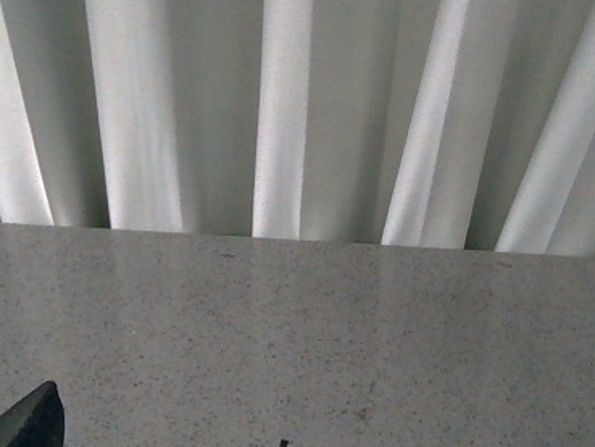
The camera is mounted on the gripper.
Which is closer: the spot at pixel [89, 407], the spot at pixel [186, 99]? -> The spot at pixel [89, 407] sits closer.
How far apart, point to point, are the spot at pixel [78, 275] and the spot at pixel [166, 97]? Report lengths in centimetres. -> Close to 18.6 centimetres.
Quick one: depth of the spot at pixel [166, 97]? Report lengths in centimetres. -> The camera is 59.6 centimetres from the spot at pixel [166, 97].
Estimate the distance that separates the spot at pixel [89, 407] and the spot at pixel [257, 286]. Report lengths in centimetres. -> Roughly 20.3 centimetres.
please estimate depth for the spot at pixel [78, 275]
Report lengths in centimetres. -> Depth: 59.9 centimetres.
